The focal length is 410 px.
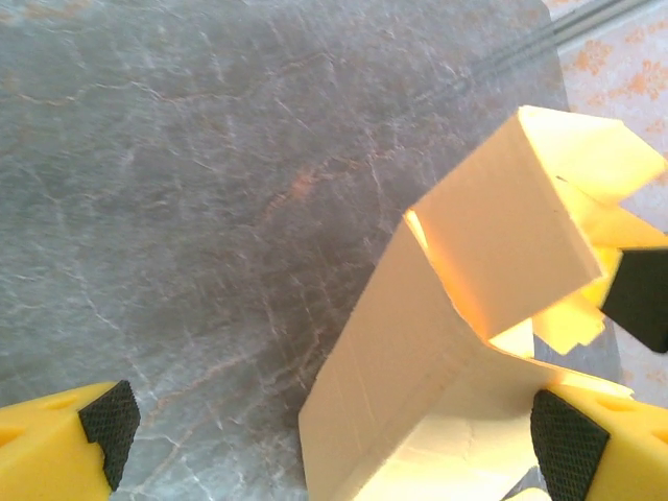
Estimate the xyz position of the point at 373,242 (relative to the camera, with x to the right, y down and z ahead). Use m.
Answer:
(0.025, -0.005, 0.237)

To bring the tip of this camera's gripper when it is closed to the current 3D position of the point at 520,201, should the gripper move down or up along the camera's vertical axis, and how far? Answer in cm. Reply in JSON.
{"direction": "up", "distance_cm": 4.5}

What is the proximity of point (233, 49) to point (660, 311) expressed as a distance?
9.67 inches

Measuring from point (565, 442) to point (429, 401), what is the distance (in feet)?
0.091

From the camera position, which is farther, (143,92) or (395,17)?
(395,17)

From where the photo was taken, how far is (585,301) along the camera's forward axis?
237 millimetres

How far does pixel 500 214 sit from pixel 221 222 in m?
0.116

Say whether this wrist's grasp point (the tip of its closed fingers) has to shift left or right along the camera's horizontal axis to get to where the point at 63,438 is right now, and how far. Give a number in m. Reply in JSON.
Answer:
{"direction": "left", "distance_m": 0.047}

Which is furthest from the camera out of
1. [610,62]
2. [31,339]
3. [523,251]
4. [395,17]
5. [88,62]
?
[610,62]

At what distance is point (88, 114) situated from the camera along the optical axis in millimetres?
141

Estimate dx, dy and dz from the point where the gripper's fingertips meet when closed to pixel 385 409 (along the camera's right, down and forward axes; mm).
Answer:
(14, 8, 17)

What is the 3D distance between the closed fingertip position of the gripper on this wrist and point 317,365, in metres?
0.101

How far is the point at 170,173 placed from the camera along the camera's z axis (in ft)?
0.519

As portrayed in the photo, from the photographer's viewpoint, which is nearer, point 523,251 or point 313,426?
point 523,251

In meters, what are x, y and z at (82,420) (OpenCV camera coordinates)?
(-0.046, 0.031, 0.075)

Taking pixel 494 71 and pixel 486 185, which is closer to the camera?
pixel 486 185

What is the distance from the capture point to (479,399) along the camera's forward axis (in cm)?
9.3

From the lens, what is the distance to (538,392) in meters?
0.091

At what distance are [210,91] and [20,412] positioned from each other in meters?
0.143

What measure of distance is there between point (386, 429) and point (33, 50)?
16.0 centimetres

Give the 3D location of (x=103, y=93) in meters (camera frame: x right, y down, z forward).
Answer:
(-0.081, -0.057, 0.146)

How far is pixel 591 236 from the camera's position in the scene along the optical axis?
0.231 meters

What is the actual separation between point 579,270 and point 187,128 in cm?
14.9

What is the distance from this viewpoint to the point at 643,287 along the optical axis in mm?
208

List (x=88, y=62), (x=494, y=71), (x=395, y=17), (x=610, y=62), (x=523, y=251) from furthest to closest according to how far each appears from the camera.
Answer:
(x=610, y=62)
(x=494, y=71)
(x=395, y=17)
(x=88, y=62)
(x=523, y=251)

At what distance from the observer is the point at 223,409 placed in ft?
0.515

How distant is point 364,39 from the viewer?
26.6 cm
